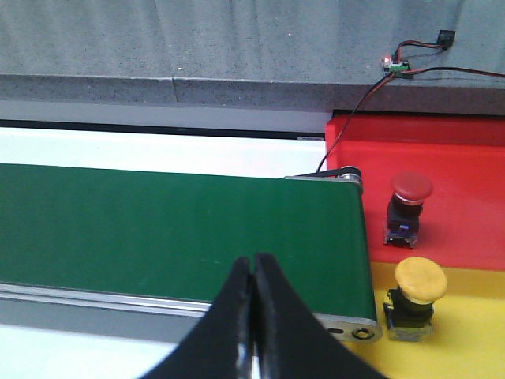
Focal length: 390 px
**Which way should the camera turn, left or right, for the red tray at (458, 151) to still be visible after whatever is at the centre of the current view has left the frame?
Options: left | right**
right

**Measured horizontally, which side edge of the photo is a longer distance from the yellow button at (421, 279): right or left?
Options: right | left**
left

**If the image is covered over from the top downward, is the red button at (413, 185) hidden before the yellow button at (421, 279)?
Options: yes | no**
yes

